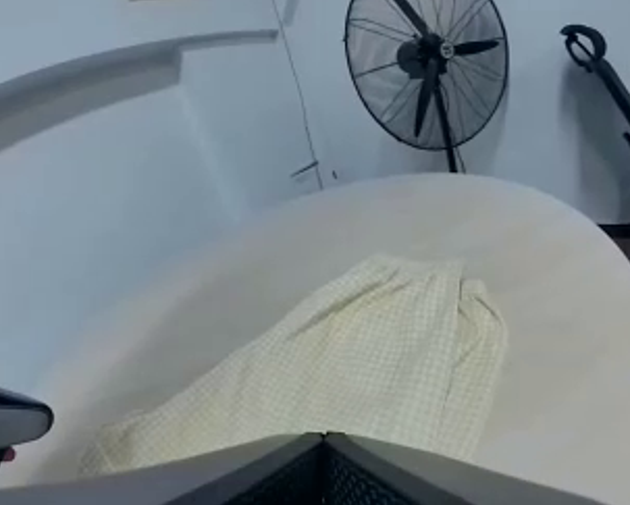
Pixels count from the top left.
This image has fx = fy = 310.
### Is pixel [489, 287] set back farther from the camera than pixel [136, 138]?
no

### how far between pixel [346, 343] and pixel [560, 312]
Estimated: 202 mm.

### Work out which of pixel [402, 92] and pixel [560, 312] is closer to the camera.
Pretty sure it's pixel [560, 312].

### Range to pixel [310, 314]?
Around 331 mm.

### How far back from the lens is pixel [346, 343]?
294 mm from the camera.

